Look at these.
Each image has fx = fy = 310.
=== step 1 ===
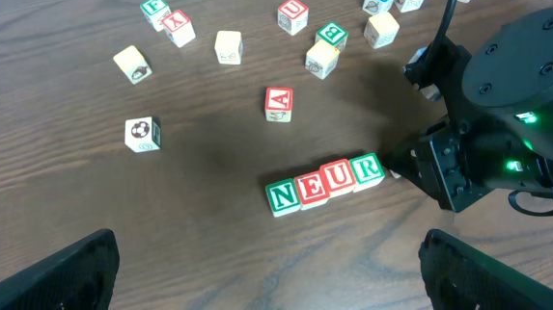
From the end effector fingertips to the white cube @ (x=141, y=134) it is 29 centimeters.
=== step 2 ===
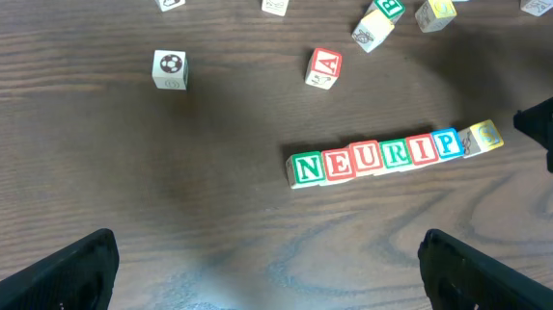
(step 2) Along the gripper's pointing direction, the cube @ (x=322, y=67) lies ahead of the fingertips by 26 centimeters.
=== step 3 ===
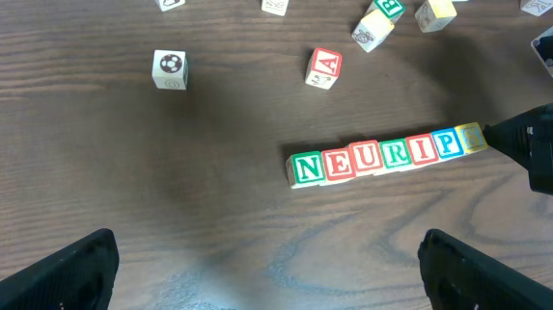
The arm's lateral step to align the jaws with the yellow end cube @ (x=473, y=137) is 22 centimeters to the right.
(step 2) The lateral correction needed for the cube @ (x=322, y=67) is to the right.
